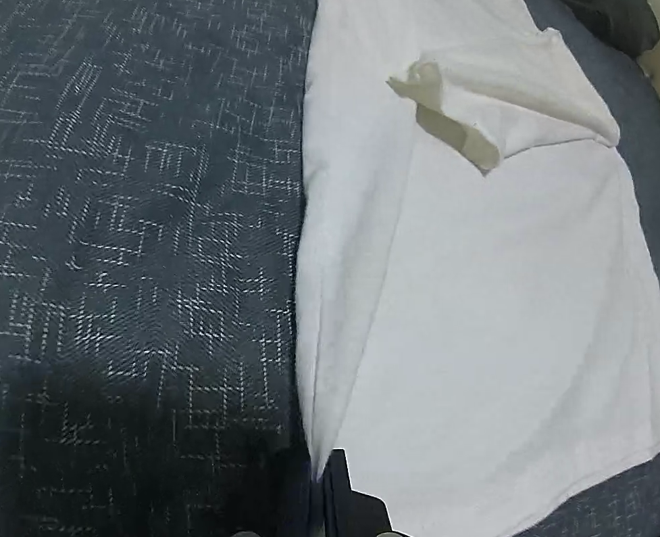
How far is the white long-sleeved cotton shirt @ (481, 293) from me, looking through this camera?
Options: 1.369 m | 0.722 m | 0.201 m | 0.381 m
0.201 m
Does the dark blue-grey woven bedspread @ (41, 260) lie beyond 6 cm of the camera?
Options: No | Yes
Yes
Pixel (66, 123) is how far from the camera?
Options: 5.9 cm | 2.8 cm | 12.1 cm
12.1 cm
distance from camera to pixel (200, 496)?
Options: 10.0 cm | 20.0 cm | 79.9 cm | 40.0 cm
10.0 cm
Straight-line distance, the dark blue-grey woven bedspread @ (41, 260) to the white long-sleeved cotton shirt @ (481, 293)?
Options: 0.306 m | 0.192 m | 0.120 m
0.192 m
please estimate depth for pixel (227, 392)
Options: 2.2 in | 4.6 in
4.6 in
